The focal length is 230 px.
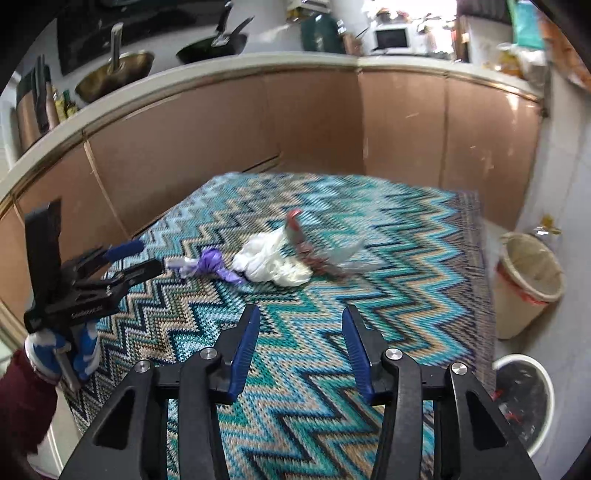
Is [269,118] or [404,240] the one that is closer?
[404,240]

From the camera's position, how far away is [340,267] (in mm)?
235

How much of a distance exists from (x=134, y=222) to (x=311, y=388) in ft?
1.928

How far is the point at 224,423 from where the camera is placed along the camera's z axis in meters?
0.141

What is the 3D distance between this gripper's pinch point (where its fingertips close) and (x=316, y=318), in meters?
0.089

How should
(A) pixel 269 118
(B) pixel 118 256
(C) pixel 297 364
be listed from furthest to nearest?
(A) pixel 269 118 → (B) pixel 118 256 → (C) pixel 297 364

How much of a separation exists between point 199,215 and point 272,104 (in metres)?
0.496

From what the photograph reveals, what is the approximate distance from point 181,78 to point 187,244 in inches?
17.91

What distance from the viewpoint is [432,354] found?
0.524 feet

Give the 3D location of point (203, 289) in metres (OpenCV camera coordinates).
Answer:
(-0.121, 0.047, 0.261)

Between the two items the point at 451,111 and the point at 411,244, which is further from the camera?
the point at 451,111

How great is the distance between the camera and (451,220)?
11.17 inches

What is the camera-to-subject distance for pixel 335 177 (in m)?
0.421

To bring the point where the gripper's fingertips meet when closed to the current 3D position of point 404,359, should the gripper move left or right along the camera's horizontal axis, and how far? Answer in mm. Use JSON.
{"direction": "right", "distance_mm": 37}

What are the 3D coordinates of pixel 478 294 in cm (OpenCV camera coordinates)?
(19.0, 4.6, 18.6)

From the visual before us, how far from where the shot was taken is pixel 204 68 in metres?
0.424

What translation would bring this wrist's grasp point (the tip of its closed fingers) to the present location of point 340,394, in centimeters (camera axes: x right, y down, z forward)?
(3.0, 7.7, 2.5)

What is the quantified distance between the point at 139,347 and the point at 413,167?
4.027 feet

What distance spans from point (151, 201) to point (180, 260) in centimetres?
36.9

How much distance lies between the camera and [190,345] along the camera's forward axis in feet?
0.664

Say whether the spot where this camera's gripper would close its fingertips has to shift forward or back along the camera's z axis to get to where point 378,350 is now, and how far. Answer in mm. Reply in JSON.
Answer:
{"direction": "back", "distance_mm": 49}

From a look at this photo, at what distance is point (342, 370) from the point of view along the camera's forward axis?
17.0cm

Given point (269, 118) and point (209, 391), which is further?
point (269, 118)

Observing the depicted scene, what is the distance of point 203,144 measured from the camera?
54.7 cm

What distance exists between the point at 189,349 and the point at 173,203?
0.491 meters

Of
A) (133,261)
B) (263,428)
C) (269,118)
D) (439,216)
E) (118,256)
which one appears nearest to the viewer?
(263,428)

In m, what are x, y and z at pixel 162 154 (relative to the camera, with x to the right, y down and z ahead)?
(-0.361, -0.252, 0.474)
